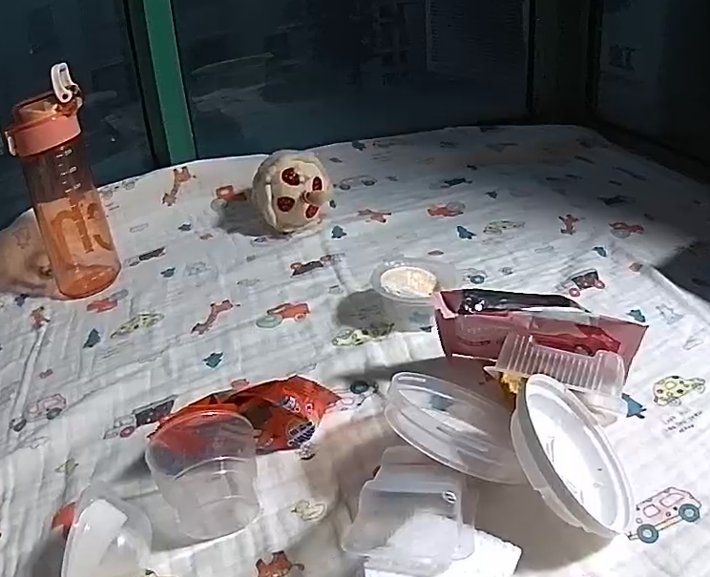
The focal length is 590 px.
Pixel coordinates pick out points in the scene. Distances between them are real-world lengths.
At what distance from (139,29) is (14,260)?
30.8 centimetres

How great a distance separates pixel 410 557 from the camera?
24.0 centimetres

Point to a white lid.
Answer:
(571, 456)

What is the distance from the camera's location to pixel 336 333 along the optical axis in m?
0.459

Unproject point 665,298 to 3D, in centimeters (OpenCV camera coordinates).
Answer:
(27.0, -0.2, 46.7)

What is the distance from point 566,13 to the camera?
863 millimetres

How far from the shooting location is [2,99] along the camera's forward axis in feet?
1.908

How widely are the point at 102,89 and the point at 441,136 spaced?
0.471 metres

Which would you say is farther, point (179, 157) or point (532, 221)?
point (179, 157)

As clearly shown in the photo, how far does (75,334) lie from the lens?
512mm

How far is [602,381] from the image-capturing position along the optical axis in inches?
13.14

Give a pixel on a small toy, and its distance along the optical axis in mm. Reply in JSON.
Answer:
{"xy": [292, 194], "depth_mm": 606}

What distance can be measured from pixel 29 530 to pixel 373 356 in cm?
27.1

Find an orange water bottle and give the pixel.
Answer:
(68,203)

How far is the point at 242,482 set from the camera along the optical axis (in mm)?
296

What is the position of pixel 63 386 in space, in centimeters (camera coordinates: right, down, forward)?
(-24.3, 7.0, 44.2)

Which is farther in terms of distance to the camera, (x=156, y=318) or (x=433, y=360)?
(x=156, y=318)

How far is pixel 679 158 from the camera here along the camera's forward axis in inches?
31.08

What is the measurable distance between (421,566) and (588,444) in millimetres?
132

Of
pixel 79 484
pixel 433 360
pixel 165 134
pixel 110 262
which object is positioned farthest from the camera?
pixel 165 134
